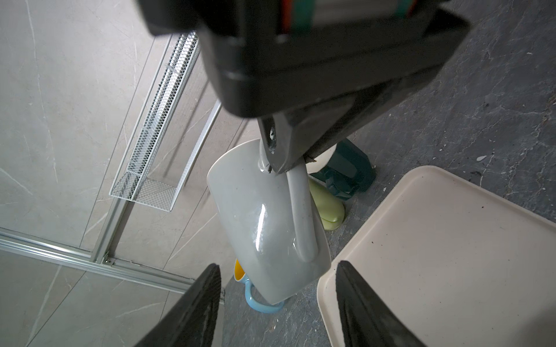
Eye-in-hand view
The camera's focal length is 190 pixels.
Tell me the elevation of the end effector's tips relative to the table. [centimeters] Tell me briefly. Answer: To bring its tips level with the table, the hand must descend 22.5 cm.
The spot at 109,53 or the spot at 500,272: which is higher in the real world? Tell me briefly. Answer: Of the spot at 109,53 and the spot at 500,272, the spot at 109,53 is higher.
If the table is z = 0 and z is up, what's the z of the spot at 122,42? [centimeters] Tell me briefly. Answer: The spot at 122,42 is 53.2 cm above the table.
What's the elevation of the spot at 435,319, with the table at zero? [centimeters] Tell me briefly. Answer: The spot at 435,319 is 0.0 cm above the table.
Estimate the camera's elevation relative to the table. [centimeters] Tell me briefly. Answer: The lens's height over the table is 28.1 cm.
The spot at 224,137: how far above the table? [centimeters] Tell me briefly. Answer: Relative to the table, the height of the spot at 224,137 is 23.5 cm.
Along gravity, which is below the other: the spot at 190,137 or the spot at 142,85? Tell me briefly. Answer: The one that's lower is the spot at 190,137.
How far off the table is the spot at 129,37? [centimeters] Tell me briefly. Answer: Measured up from the table, the spot at 129,37 is at 52.2 cm.
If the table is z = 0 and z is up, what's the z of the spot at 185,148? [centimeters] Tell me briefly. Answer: Relative to the table, the height of the spot at 185,148 is 31.7 cm.
